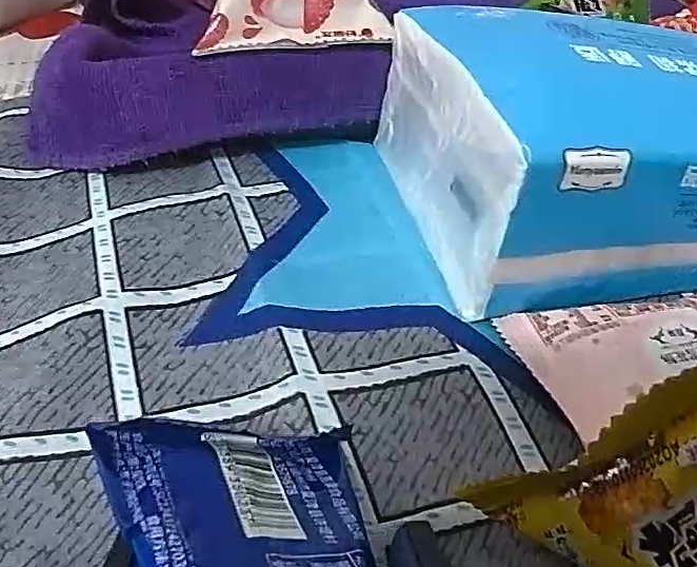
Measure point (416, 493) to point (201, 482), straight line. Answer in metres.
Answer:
0.052 meters
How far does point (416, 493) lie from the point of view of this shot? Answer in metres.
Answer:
0.128 meters
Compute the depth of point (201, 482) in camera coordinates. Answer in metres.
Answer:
0.093 meters
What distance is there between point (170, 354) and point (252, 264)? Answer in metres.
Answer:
0.037 meters
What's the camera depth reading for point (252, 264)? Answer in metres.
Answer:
0.176 meters
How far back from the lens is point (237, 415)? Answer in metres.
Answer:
0.139 meters
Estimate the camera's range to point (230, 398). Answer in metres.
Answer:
0.142 meters
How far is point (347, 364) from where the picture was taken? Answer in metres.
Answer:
0.153 meters
